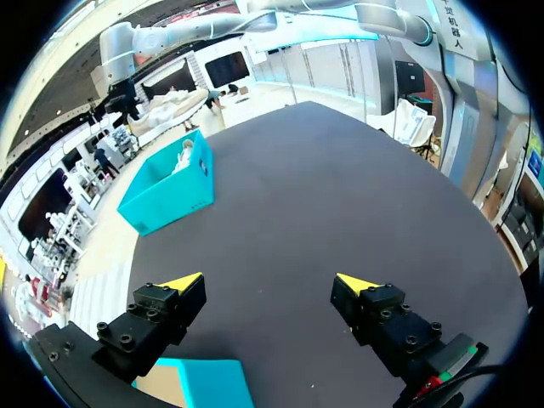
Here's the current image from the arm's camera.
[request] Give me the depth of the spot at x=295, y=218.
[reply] Approximately 388 mm.
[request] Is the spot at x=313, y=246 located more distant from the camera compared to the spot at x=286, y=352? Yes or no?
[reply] Yes.
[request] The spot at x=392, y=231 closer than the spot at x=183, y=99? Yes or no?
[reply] Yes.
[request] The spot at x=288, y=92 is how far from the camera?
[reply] Approximately 4431 mm.
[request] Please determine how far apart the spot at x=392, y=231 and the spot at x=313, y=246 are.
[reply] Approximately 165 mm.
